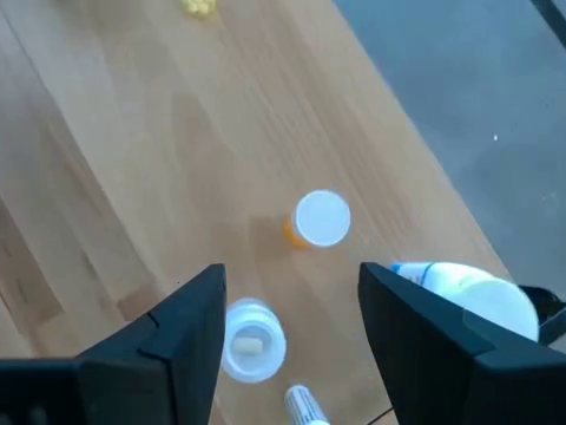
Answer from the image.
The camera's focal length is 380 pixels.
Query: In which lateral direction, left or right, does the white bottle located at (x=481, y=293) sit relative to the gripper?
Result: right
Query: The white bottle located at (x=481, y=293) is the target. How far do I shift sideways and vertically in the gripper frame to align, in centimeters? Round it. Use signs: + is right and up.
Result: [8, -3]
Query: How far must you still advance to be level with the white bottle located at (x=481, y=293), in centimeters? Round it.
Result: 4
